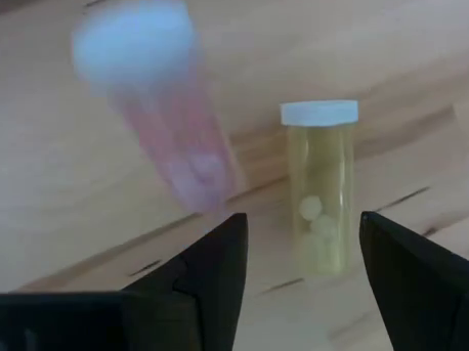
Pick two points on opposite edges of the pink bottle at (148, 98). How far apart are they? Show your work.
Actual size: about 7.0 cm
Edges: (123, 2), (175, 196)
Apparent size = sqrt((175 - 123)^2 + (196 - 2)^2) = 201 px
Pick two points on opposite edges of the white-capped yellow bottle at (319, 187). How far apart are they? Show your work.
Actual size: about 2.6 cm
Edges: (291, 187), (352, 187)
Apparent size = 352 - 291 = 61 px
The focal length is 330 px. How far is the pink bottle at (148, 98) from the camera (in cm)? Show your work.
Depth = focal length * actual size / apparent size = 330 * 7.0 / 201 = 11.5 cm
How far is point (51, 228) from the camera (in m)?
0.12
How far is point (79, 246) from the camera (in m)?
0.12
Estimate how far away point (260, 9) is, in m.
0.12
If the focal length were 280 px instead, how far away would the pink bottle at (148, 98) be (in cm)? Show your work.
Depth = focal length * actual size / apparent size = 280 * 7.0 / 201 = 9.8 cm
